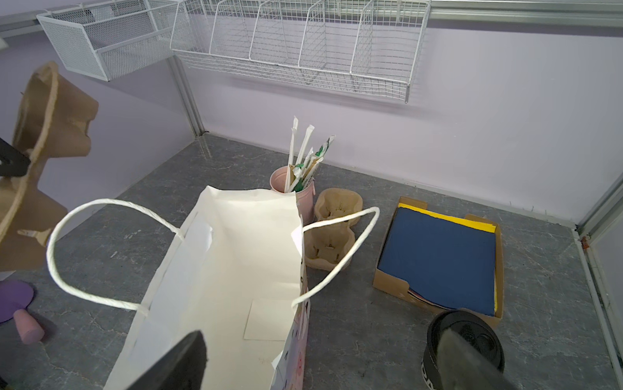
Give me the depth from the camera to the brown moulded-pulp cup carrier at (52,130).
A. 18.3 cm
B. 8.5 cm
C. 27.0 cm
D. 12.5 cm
C
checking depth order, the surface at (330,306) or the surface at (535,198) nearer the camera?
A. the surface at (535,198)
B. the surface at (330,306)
B
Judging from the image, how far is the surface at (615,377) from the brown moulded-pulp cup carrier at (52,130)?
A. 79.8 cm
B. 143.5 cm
A
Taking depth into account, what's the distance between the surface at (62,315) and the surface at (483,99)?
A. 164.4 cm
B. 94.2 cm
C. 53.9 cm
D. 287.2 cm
B
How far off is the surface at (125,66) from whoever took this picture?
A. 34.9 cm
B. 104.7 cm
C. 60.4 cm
C
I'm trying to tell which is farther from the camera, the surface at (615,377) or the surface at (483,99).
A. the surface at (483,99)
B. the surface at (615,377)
A
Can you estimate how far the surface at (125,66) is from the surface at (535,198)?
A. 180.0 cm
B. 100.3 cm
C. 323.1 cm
B
